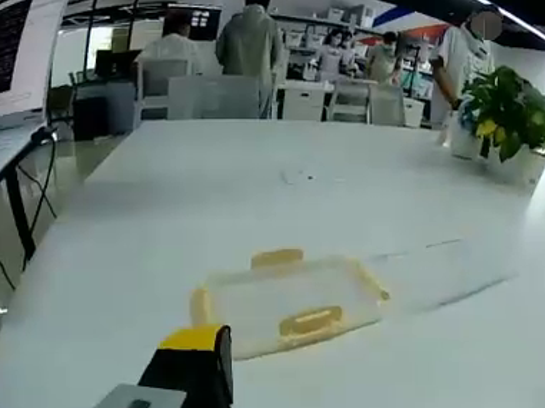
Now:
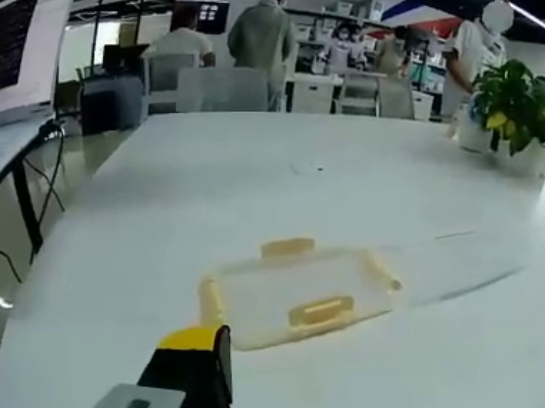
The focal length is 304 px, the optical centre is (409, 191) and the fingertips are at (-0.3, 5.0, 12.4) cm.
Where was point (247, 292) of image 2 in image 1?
[238, 302]
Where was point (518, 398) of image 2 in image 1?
[511, 404]
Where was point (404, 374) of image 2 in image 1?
[394, 382]
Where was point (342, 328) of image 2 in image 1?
[331, 338]
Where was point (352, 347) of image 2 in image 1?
[344, 355]
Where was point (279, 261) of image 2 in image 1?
[269, 271]
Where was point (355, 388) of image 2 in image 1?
[346, 397]
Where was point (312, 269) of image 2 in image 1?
[302, 280]
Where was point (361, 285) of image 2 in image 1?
[350, 295]
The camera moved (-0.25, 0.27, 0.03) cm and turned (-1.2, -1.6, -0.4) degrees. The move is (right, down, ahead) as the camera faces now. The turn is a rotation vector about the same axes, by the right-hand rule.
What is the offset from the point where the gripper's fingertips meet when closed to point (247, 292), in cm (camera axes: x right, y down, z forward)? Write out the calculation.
In image 1: (238, 302)
Lens distortion: too large to triangulate
Depth by eye ≈ 25.9 cm
Right of the camera ≈ -16.1 cm
Down from the camera ≈ 10.0 cm
From the fingertips = (right, down, depth) - fingertips = (-16.1, 10.0, 25.9) - (-0.3, 5.0, 12.4) = (-15.8, 5.0, 13.5) cm
Between the fingers? no
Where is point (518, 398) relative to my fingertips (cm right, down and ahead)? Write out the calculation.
In image 1: (511, 404)
Lens distortion: too large to triangulate
Depth by eye ≈ 20.4 cm
Right of the camera ≈ 9.4 cm
Down from the camera ≈ 17.8 cm
From the fingertips = (right, down, depth) - fingertips = (9.4, 17.8, 20.4) - (-0.3, 5.0, 12.4) = (9.7, 12.8, 8.0) cm
Between the fingers? no
